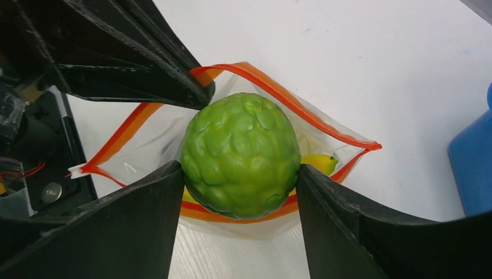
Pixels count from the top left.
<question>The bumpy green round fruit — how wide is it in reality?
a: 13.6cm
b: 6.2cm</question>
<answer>b: 6.2cm</answer>
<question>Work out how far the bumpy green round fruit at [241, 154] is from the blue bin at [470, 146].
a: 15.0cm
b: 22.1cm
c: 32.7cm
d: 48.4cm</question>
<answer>c: 32.7cm</answer>
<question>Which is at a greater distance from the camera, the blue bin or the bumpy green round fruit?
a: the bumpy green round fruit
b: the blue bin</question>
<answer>b: the blue bin</answer>
